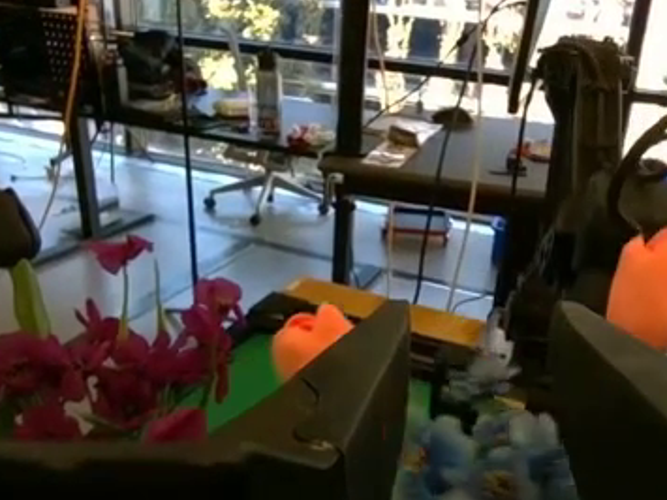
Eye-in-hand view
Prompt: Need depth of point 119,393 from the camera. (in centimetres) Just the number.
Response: 28.6

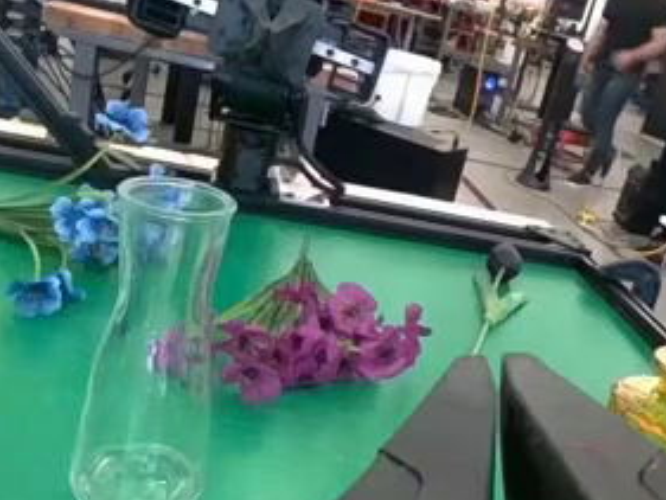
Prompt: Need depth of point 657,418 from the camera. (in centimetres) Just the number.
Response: 36.5

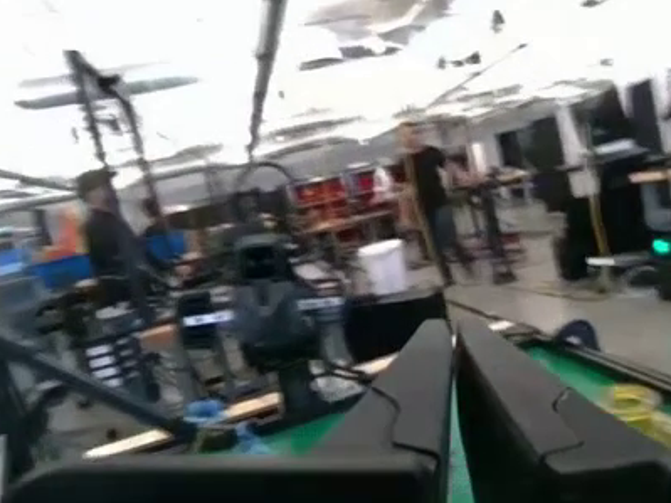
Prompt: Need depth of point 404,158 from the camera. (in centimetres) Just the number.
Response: 524.2

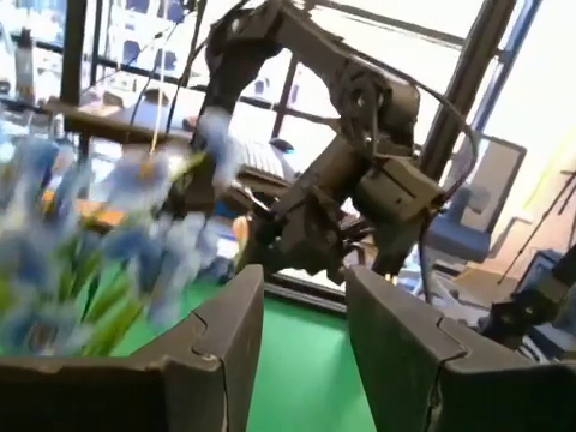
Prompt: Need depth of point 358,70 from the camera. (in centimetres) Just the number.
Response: 38.6

